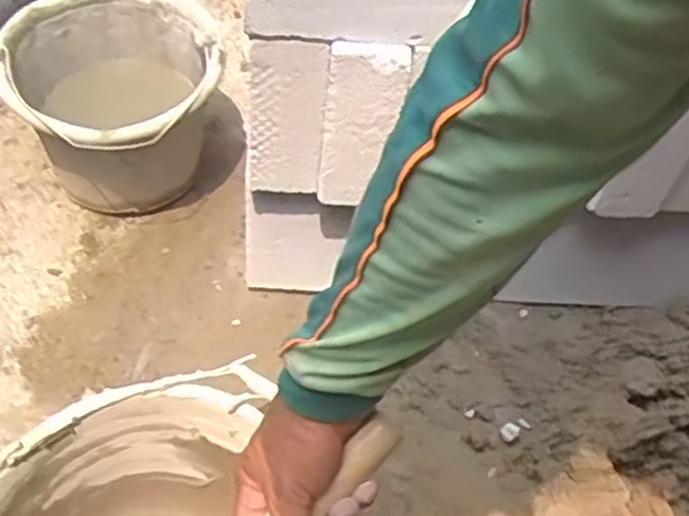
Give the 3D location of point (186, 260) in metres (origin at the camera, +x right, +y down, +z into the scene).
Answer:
(-0.209, 0.003, 1.028)

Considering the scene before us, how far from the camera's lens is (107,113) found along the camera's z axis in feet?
3.491

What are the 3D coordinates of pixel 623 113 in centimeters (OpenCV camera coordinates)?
(11.4, -5.9, 31.9)

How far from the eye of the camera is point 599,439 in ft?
2.784

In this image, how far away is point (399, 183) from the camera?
382 mm

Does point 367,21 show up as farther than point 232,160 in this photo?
No

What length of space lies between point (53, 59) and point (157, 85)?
140 millimetres

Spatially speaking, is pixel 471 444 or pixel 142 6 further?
pixel 142 6

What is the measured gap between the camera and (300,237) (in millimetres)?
923

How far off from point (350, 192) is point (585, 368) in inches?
14.30

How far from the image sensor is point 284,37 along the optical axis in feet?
2.251

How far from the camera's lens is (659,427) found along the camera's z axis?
2.794 ft

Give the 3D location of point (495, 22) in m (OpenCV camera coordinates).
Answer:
(0.063, -0.098, 0.323)

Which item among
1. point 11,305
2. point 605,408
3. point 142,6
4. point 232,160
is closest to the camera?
point 605,408

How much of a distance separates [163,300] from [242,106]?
1.207 ft

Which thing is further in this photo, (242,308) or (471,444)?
(242,308)

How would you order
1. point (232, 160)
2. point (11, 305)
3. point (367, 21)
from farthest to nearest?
point (232, 160)
point (11, 305)
point (367, 21)

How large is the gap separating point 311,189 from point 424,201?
1.514ft

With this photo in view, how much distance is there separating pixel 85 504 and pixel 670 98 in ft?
2.031

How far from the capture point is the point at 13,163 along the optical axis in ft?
3.650

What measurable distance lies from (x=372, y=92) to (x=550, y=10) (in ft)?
1.417

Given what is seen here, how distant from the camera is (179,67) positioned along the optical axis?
108.4cm

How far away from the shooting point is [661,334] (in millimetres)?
948
